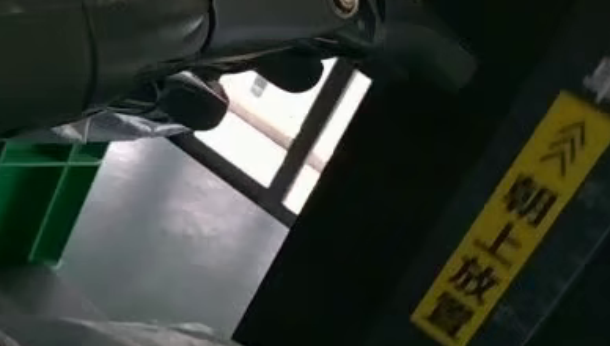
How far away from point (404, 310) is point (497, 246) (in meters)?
0.041

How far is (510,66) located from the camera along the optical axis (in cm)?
23.4

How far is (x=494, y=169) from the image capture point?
235 millimetres

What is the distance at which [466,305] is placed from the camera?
0.238m

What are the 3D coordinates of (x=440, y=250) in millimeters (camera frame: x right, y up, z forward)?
(49, -28, 242)

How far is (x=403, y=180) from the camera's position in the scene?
249 mm

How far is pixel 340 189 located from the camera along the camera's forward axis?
0.261 m

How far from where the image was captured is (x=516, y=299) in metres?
0.230

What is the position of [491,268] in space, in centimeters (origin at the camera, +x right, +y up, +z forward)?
(6.5, -3.3, 23.4)

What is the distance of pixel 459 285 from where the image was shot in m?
0.239

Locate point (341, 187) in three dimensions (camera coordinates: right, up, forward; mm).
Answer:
(14, -6, 260)

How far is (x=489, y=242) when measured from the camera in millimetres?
235

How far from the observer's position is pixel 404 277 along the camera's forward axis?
248mm
